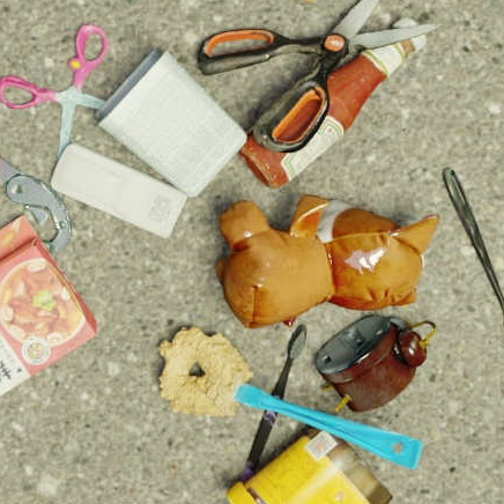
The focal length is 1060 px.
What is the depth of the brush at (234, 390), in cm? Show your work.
Edge pixels: (159, 380), (423, 445)
True span across the view: about 24.5 cm
Span in the image = sqrt((423 - 159)^2 + (445 - 380)^2) = 272 px
Distance = focal length * true span / span in the image = 1060 * 24.5 / 272 = 95.5 cm
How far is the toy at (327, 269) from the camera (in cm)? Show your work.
Edge pixels: (216, 265), (430, 243)
True span across the view: about 19.8 cm
Span in the image = sqrt((430 - 216)^2 + (265 - 243)^2) = 215 px
Distance = focal length * true span / span in the image = 1060 * 19.8 / 215 = 97.6 cm
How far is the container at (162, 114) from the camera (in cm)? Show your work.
Edge pixels: (125, 79), (222, 169)
True span across the view: about 12.1 cm
Span in the image = sqrt((222 - 125)^2 + (169 - 79)^2) = 132 px
Distance = focal length * true span / span in the image = 1060 * 12.1 / 132 = 97.2 cm
